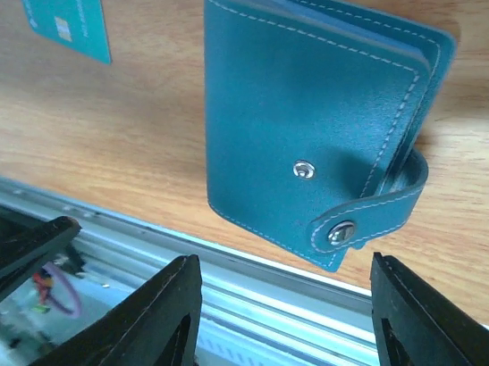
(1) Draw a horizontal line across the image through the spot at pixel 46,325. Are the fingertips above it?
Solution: Yes.
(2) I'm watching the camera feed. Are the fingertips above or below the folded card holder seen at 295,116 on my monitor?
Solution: Below.
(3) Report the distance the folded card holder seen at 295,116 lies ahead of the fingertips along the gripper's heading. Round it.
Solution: 4 cm.
